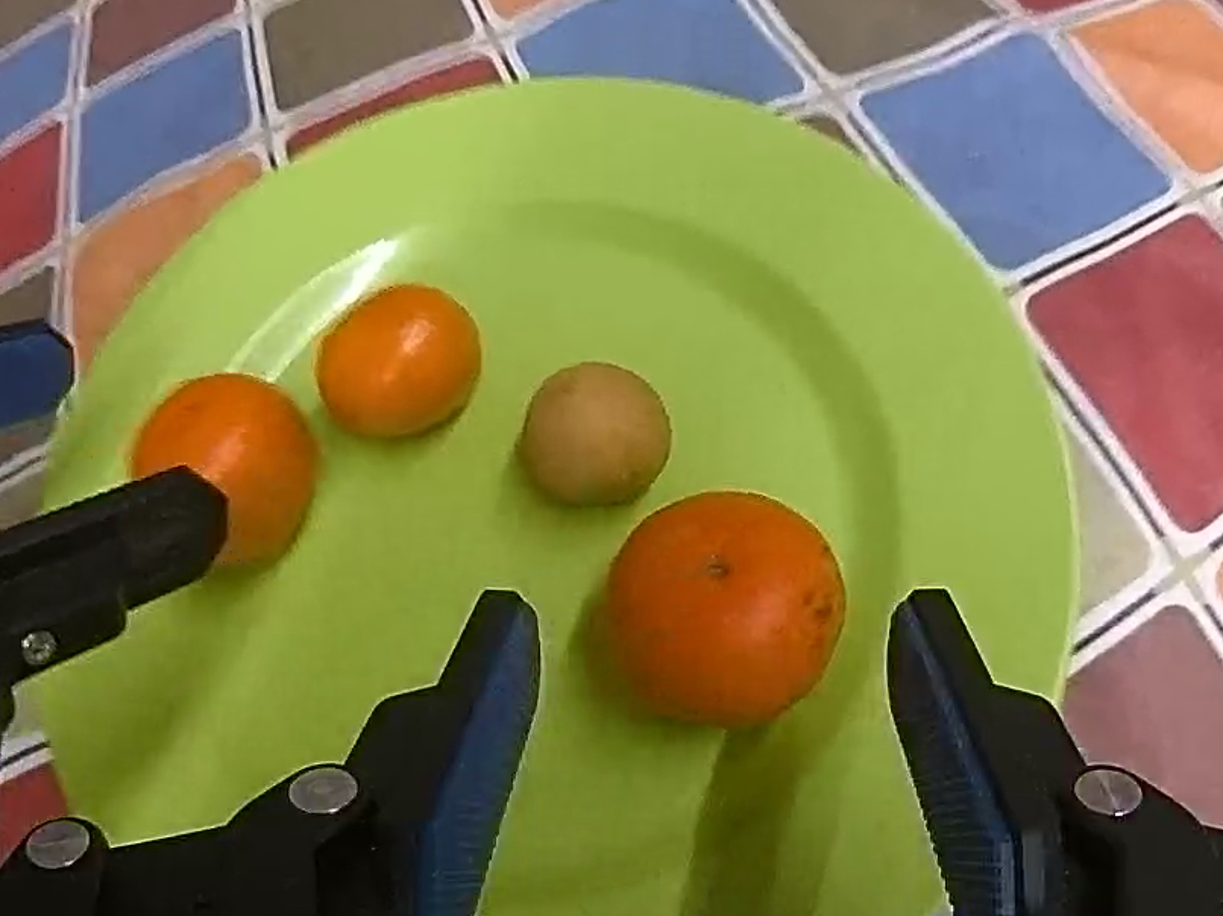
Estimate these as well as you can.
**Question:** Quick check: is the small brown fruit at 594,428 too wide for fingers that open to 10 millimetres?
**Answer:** Yes

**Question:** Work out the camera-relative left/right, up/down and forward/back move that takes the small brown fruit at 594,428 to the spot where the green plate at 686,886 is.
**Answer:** Right: 17 millimetres, down: 76 millimetres, back: 31 millimetres

